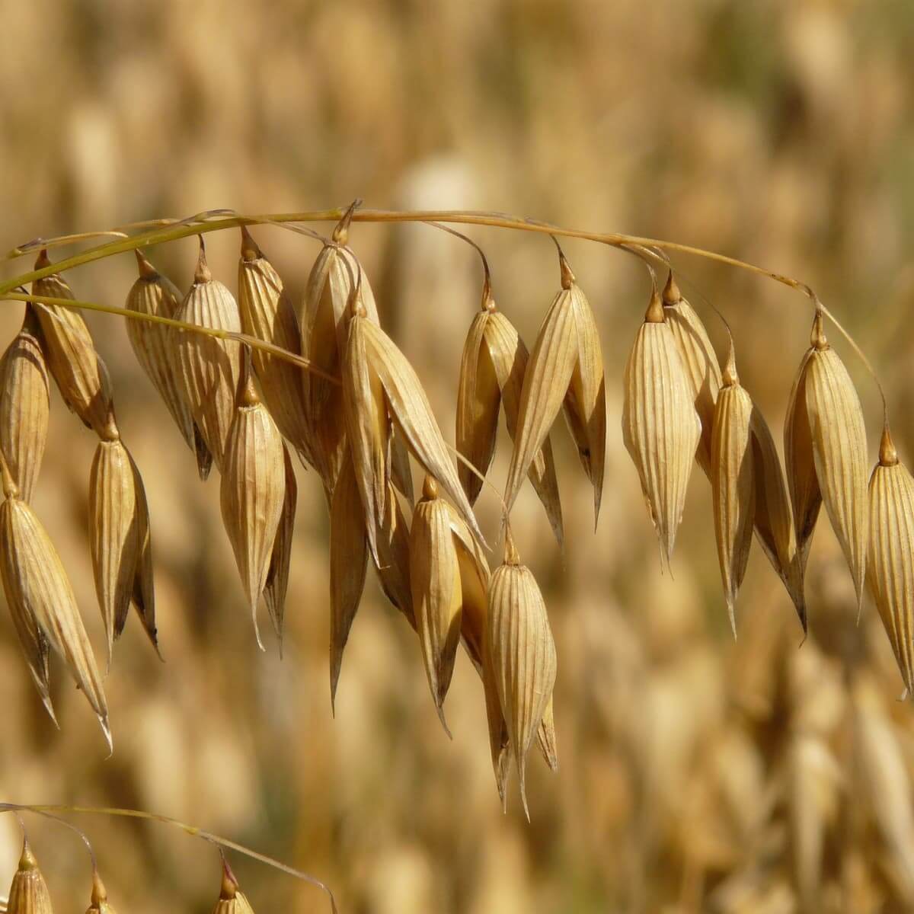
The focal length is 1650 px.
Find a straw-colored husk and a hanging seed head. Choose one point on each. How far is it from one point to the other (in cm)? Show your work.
Straw-colored husk: pixel (252, 492), depth ~ 13.9 cm
Hanging seed head: pixel (828, 454), depth ~ 14.2 cm
Offset in the image plane ~ 4.9 cm
Depth offset = 14.2 - 13.9 = 0.3 cm
Distance = sqrt(offset in the image plane**2 + depth offset**2) = sqrt(4.9**2 + 0.3**2) = 4.9 cm
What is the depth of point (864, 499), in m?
0.141
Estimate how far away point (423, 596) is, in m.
0.140
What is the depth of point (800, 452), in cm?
14.7
